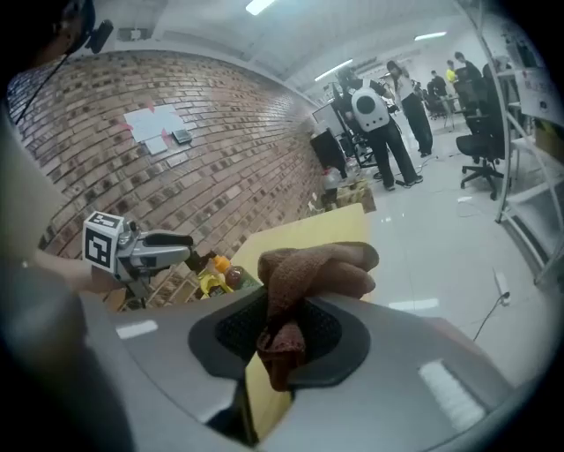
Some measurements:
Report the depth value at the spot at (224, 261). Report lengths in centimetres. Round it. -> 27cm
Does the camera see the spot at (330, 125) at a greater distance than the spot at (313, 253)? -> Yes
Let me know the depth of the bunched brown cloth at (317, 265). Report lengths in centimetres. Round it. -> 8cm
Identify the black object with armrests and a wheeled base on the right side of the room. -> It is an office chair.
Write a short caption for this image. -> A gripper clutches a brown cloth in a busy indoor workspace.
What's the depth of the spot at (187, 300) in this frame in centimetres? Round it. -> 44cm
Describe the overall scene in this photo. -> A gripper holds a crumpled brown cloth above a yellow surface, with another gripper bearing a black-and-white marker off to the left. A brick-patterned wall runs along the left side. In the background, several people stand or sit in a bright room with a shiny pale floor.
